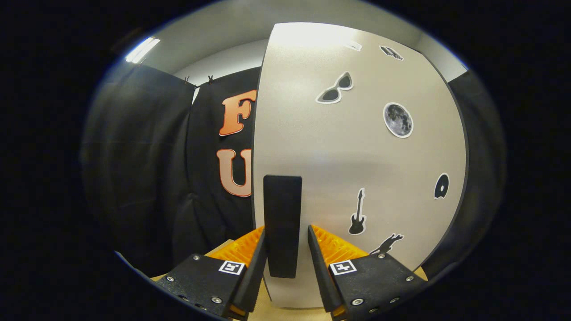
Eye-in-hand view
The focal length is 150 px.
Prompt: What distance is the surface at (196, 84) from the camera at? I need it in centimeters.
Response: about 81.2cm

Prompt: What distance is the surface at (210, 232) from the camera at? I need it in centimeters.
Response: about 75.3cm

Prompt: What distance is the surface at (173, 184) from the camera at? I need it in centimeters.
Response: about 67.6cm

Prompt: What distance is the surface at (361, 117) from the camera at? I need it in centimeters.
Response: about 12.9cm

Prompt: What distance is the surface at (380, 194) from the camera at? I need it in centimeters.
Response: about 13.0cm

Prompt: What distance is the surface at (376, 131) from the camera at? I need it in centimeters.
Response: about 12.8cm

